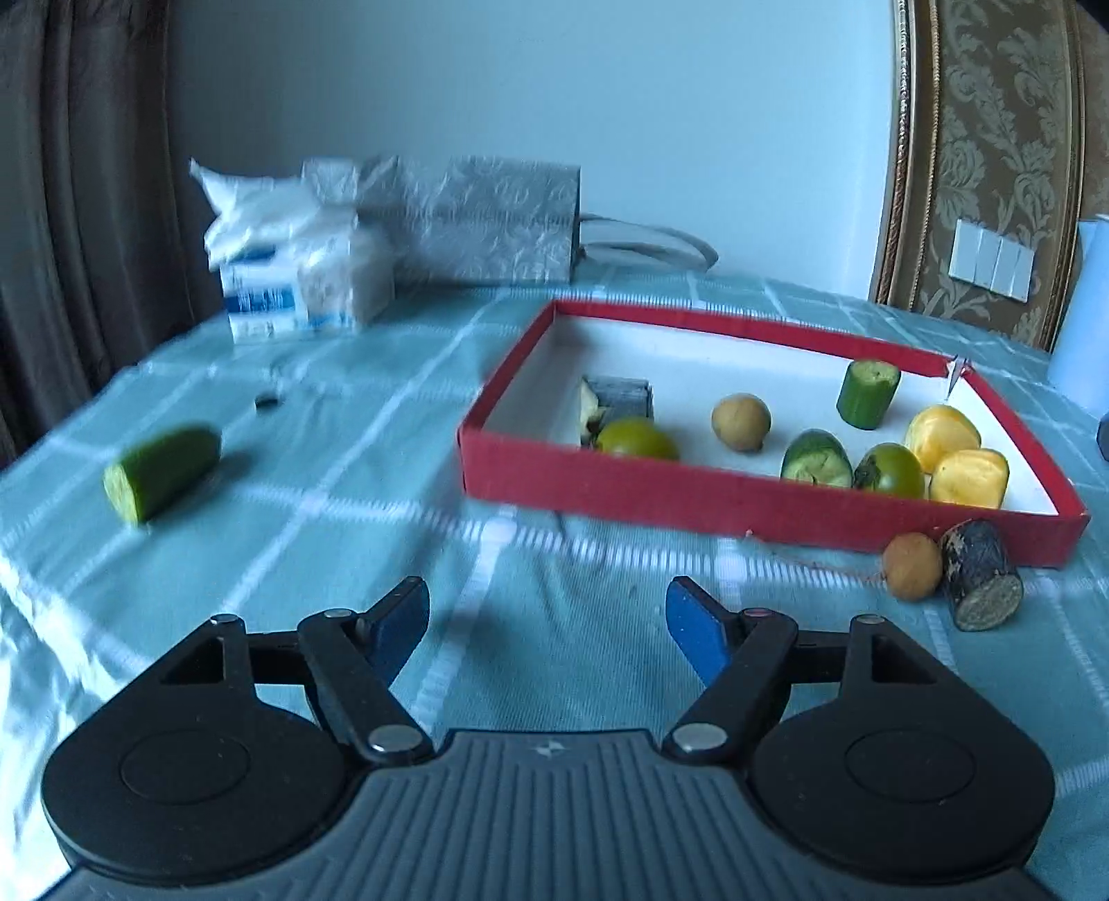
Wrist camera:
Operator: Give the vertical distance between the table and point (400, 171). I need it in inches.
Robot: 4.6
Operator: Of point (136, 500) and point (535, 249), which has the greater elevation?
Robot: point (535, 249)
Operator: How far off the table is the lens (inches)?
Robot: 5.4
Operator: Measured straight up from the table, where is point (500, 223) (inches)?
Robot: 2.4
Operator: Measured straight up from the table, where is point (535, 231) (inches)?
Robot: 2.1
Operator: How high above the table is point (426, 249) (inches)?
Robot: 1.6
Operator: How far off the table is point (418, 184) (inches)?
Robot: 4.1
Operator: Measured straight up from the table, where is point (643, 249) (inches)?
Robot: 0.8
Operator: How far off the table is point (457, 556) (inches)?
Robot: 0.0
